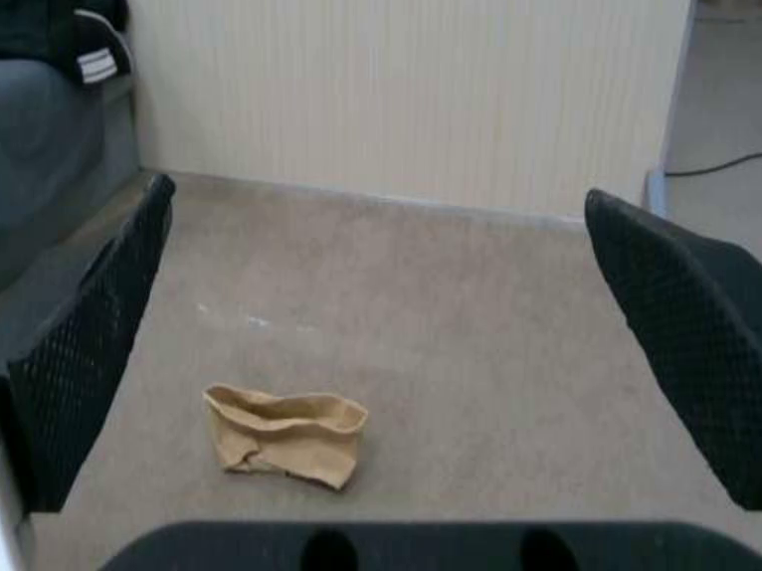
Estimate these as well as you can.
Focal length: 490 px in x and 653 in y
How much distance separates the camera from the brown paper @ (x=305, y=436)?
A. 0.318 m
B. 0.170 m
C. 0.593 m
C.
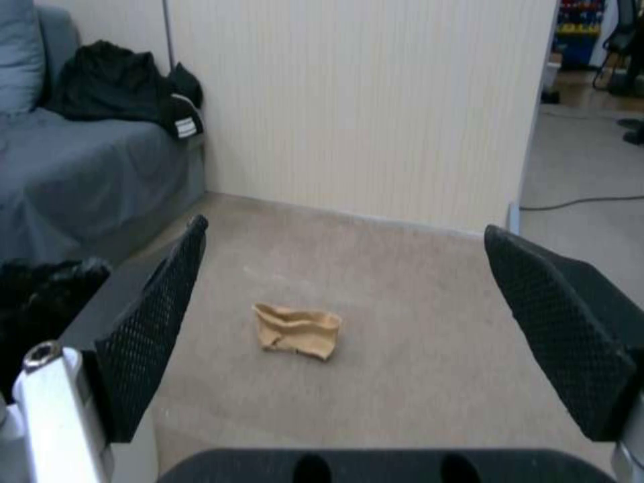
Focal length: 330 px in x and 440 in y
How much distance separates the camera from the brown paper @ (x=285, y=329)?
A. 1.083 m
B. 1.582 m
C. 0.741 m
C.
